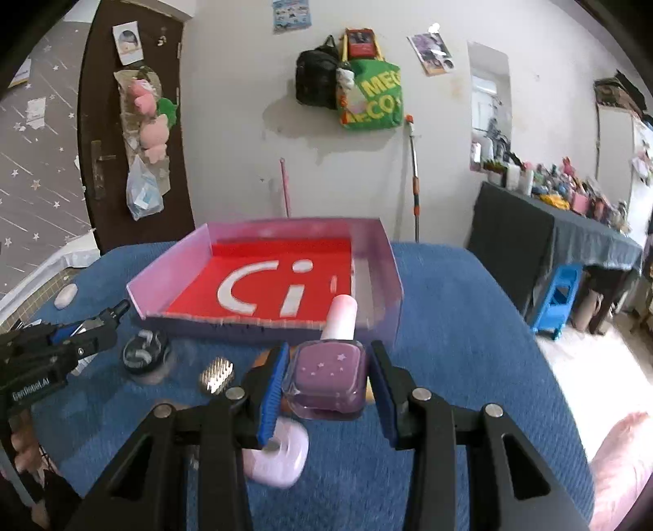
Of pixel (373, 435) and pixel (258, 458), pixel (373, 435) is lower.
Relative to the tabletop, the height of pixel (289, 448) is 2 cm.
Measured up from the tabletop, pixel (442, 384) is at 0 cm.
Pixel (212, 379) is 2 cm above the tabletop.
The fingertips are 9 cm off the tabletop.
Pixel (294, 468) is 2 cm above the tabletop.
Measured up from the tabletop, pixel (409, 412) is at 11 cm.
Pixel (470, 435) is 11 cm above the tabletop.
